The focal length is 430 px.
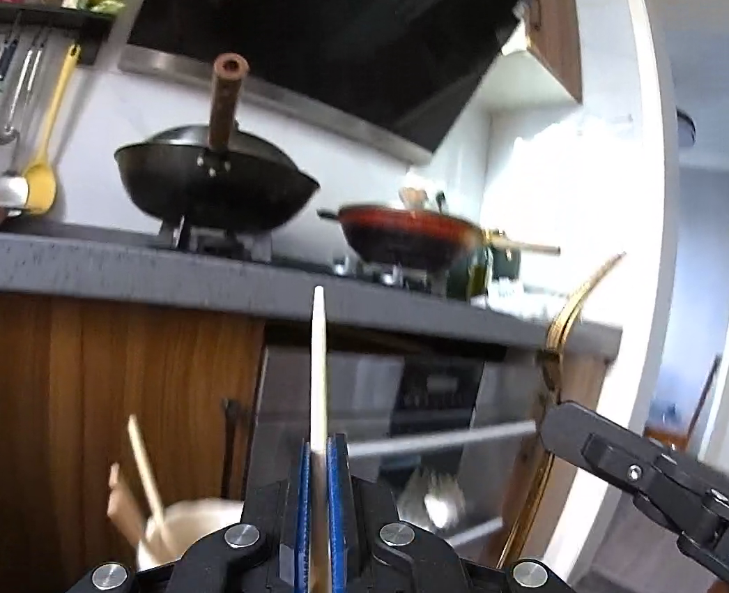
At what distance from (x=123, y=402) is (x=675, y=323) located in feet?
11.92

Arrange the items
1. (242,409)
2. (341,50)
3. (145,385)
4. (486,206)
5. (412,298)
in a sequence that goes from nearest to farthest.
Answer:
1. (145,385)
2. (242,409)
3. (412,298)
4. (341,50)
5. (486,206)

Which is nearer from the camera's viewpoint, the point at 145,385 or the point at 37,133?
the point at 145,385

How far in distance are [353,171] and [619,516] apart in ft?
6.37

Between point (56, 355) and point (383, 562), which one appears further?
point (56, 355)

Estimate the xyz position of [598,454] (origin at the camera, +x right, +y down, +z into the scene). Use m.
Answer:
(0.080, 0.050, 0.122)

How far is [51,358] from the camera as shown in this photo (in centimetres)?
30.1

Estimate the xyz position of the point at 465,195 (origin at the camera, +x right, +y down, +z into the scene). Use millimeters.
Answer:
(357, -358, 1463)

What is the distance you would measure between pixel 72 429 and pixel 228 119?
1.184 feet

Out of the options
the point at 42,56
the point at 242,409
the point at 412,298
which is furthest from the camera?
the point at 42,56

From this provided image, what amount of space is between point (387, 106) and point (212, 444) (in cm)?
96.1

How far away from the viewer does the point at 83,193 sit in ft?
2.44

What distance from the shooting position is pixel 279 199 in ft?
2.17

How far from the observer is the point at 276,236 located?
41.14 inches

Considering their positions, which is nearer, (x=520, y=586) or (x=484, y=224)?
(x=520, y=586)

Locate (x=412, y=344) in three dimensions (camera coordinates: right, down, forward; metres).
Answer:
(0.083, 0.081, 0.723)

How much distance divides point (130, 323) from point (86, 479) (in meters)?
0.17

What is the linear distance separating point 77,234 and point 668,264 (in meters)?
1.48

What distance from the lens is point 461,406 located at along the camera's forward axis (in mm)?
653

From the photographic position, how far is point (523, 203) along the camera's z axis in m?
1.36

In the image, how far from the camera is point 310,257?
1.12 m

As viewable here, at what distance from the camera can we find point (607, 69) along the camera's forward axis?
1.09 meters

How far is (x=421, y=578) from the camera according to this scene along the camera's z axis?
6.2 cm
